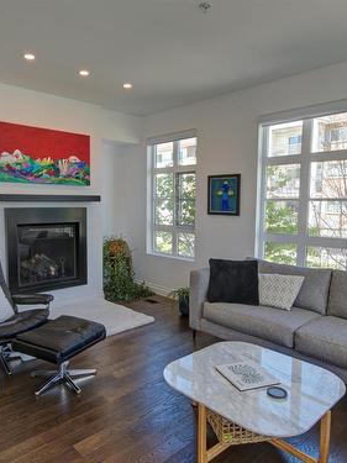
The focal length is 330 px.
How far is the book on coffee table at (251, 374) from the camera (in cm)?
202.3
